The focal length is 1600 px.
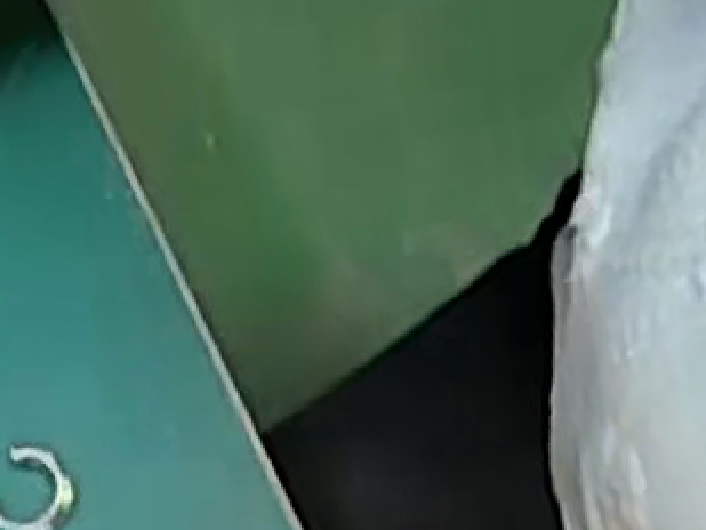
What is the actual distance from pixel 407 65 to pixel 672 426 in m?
1.02

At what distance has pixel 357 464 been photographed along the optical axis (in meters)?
0.57

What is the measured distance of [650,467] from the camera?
0.29 m

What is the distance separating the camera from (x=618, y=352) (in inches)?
11.66

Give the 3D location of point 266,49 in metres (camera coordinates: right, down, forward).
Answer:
(-0.068, -0.169, 1.246)

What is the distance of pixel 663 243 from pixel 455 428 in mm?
296

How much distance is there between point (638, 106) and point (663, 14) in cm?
1.9

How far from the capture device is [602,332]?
304 millimetres

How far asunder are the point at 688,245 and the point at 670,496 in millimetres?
45

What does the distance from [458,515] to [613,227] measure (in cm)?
26.6

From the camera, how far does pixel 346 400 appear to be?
593mm

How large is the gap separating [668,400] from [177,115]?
987 mm

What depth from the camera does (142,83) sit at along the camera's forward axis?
1.22 meters

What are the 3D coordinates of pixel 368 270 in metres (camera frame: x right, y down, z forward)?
(0.011, 0.004, 1.197)

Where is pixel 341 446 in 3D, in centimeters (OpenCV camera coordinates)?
(-0.4, 6.4, 57.5)

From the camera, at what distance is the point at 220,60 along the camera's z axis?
123.2 centimetres

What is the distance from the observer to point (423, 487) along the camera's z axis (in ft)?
1.83

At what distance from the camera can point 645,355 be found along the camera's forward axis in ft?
0.94
